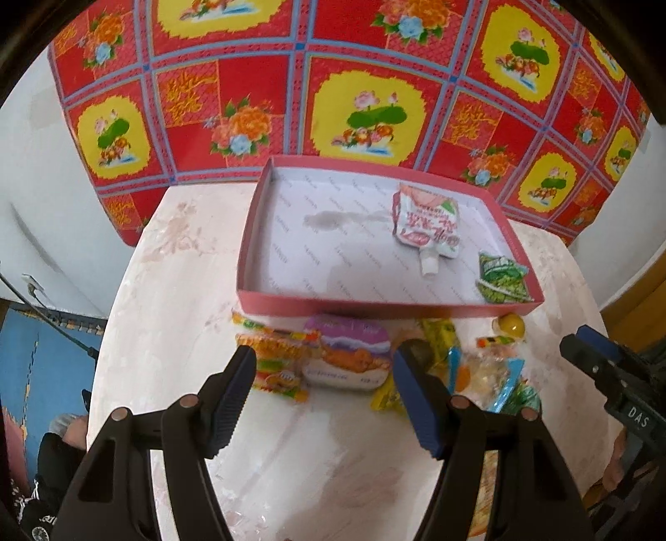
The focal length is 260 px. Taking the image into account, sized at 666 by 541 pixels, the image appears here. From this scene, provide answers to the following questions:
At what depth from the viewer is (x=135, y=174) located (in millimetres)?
230

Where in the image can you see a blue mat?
[38, 366]

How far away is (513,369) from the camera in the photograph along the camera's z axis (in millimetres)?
141

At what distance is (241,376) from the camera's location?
9.3 cm

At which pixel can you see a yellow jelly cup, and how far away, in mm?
(511, 325), 181 mm

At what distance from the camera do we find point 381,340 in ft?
0.534

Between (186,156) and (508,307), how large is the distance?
356 mm

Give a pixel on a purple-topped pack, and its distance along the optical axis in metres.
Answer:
[348,360], 0.152 metres

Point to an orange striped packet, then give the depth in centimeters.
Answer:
(275, 360), 13.8 centimeters

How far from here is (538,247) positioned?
0.277 metres

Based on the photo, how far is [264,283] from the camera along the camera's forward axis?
193 millimetres

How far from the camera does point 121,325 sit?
0.154 metres

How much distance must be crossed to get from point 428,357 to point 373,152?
21.2 cm

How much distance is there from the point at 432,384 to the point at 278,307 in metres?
0.111

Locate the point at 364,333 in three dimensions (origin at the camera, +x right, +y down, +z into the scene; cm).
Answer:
(2.8, 3.3, 16.3)

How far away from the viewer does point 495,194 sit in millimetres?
282

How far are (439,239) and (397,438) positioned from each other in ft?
0.573

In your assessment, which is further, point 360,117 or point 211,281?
point 360,117

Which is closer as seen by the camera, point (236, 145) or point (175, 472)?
point (175, 472)

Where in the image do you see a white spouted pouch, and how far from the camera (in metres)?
(427, 227), 0.217 metres

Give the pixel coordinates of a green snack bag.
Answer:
(502,279)

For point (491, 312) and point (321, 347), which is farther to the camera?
point (491, 312)

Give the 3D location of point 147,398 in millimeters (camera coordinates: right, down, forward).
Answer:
(-119, 79, 130)
